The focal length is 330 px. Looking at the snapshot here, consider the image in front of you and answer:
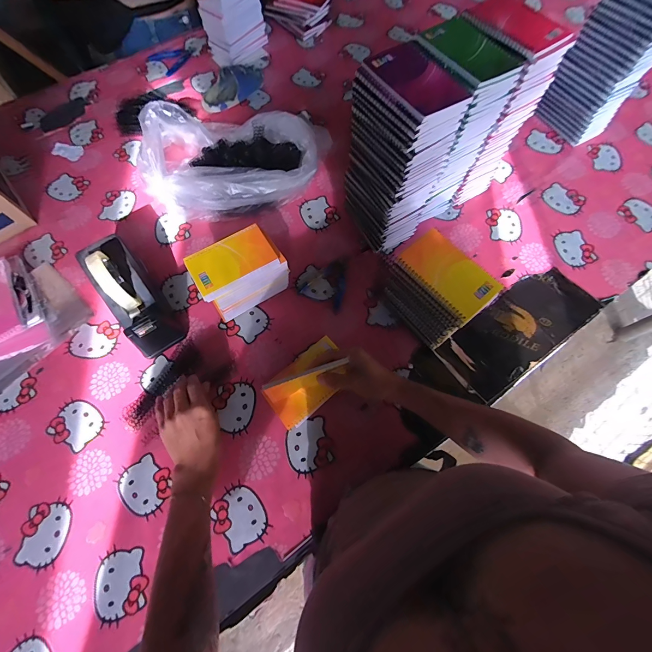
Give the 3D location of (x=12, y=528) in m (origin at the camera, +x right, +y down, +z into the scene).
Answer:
(-0.464, 0.301, 0.488)

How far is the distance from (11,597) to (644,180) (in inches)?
54.69

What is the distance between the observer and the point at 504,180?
740 mm

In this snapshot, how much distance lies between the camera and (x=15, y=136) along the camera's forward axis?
80.0 centimetres

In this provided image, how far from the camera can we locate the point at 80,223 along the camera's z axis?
2.293ft

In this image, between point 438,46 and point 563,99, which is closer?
point 438,46

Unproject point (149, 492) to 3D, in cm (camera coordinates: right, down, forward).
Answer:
(-27.0, 25.5, 50.3)

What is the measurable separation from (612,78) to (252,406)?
0.941 m

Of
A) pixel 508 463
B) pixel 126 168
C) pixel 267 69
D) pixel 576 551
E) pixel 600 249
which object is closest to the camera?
pixel 576 551

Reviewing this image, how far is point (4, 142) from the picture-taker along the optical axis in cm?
79.0

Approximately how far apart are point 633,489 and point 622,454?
61.71 inches

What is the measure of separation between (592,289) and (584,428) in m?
1.149

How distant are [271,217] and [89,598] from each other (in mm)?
684

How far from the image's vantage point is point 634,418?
60.12 inches

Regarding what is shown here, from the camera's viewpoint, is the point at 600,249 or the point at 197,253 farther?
the point at 600,249

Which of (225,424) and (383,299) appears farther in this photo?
(383,299)

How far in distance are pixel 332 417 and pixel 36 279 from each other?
0.651m

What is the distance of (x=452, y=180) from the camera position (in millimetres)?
593

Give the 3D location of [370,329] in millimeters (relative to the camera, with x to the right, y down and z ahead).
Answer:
(80, 7, 600)

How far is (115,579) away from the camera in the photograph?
0.464 metres

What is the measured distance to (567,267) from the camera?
2.150ft

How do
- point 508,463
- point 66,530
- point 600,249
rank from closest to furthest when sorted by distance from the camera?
point 508,463, point 66,530, point 600,249

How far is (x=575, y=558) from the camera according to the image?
197mm
